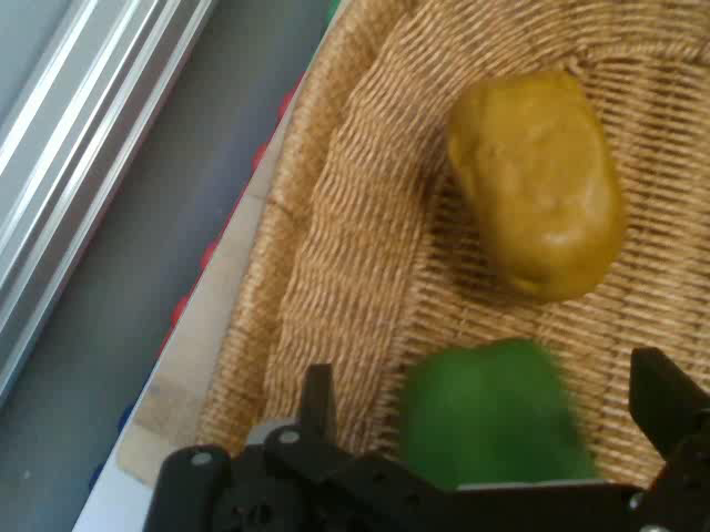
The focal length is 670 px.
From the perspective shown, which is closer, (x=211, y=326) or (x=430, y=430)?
(x=430, y=430)

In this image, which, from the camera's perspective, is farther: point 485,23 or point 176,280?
point 176,280

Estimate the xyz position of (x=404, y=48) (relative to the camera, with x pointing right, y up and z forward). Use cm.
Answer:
(2.0, 8.8, 27.3)

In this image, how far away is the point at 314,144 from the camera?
0.264 meters

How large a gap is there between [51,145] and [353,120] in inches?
9.64

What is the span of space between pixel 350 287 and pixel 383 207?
3.7 centimetres

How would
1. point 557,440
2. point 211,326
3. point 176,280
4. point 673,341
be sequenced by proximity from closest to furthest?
point 557,440 → point 673,341 → point 211,326 → point 176,280

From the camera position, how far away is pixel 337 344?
0.901ft

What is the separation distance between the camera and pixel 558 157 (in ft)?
0.760

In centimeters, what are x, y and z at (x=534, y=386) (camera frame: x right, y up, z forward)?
(6.1, -4.1, 23.0)

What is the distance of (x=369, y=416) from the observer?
0.274 meters

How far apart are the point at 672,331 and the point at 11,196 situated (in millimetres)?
381

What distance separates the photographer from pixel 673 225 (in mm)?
271

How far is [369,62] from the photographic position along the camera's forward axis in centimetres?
26.7

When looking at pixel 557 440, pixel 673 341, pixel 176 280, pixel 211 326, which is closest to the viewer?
pixel 557 440

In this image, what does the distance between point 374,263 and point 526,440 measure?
0.098m

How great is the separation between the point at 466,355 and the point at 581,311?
0.058 meters

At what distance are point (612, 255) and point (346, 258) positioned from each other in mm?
102

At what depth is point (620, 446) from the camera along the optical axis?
0.256 meters

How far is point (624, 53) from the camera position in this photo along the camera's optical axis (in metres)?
0.289

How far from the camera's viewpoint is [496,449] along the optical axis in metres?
0.216

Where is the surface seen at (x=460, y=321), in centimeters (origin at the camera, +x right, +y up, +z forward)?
(4.3, -2.4, 27.7)

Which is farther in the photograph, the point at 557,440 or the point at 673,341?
the point at 673,341
